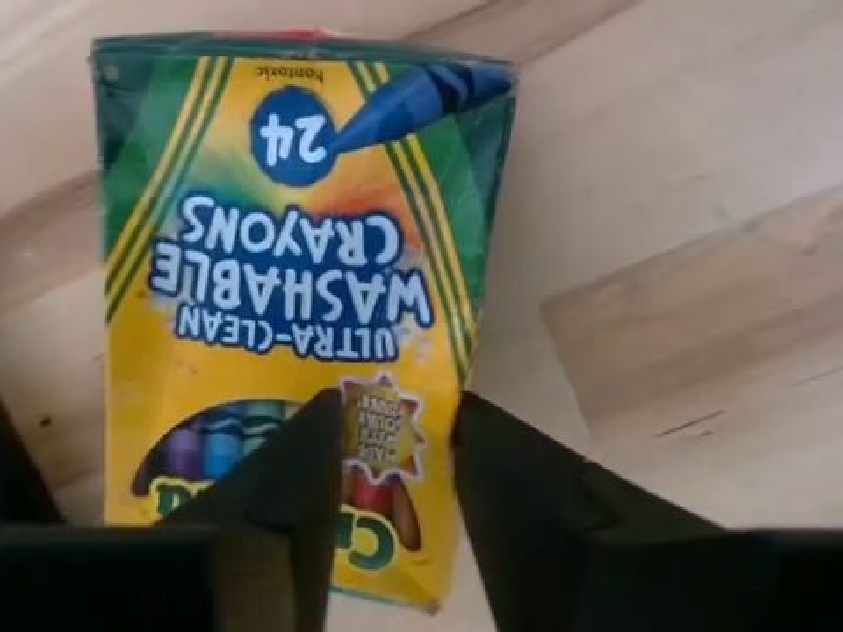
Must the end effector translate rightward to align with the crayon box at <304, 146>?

no

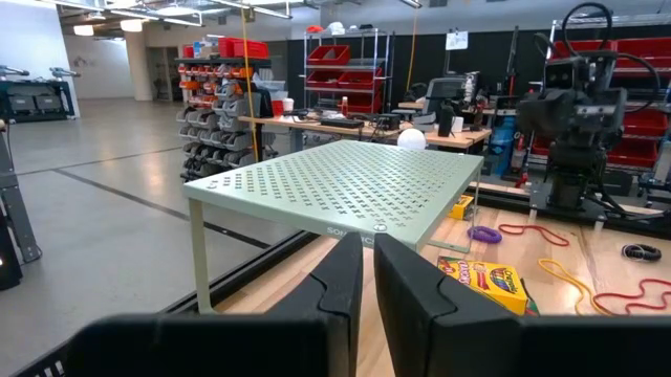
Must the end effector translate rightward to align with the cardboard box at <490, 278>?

yes

